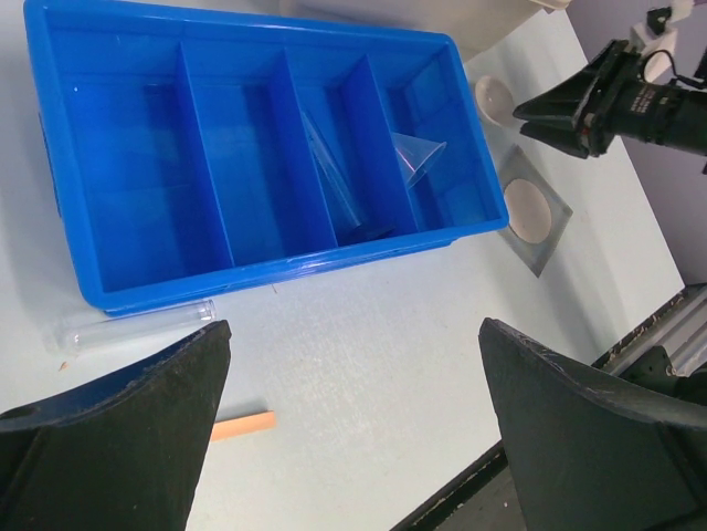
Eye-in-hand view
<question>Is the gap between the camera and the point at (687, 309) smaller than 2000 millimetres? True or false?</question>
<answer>true</answer>
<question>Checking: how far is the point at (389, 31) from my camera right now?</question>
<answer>388 millimetres</answer>
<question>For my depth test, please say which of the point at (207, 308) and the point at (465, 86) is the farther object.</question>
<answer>the point at (465, 86)</answer>
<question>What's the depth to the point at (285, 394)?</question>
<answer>362 millimetres</answer>
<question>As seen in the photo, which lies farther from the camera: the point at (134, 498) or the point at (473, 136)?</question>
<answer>the point at (473, 136)</answer>
